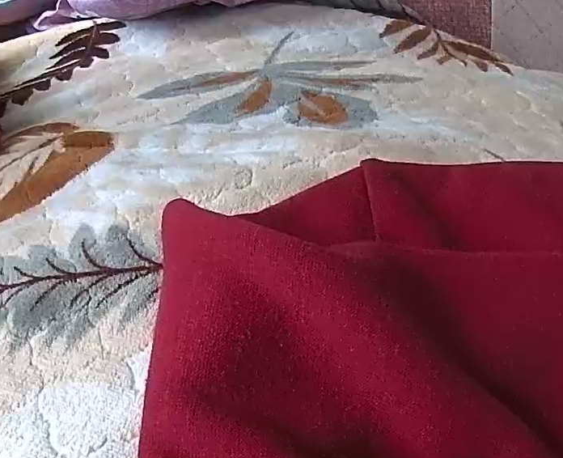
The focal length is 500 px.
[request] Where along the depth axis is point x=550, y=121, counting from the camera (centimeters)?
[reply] Around 29.5 centimeters.
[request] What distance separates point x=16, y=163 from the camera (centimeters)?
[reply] That's 27.2 centimeters.
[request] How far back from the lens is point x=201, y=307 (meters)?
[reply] I'd estimate 0.129 meters.
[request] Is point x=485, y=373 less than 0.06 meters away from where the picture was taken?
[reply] No
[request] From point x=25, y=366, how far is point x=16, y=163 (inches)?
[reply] It's about 6.3 inches.
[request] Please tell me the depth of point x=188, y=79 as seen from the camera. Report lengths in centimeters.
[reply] Depth: 34.2 centimeters.
